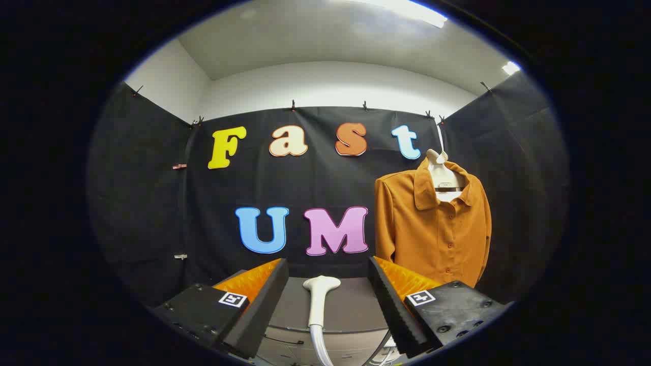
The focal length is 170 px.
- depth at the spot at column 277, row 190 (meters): 0.919
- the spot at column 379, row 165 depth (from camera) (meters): 0.975
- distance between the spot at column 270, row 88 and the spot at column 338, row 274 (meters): 1.625
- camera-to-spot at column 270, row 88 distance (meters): 1.066
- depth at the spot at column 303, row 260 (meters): 0.861
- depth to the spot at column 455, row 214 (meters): 0.373
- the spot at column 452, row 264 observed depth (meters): 0.348
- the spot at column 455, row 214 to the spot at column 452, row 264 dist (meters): 0.177
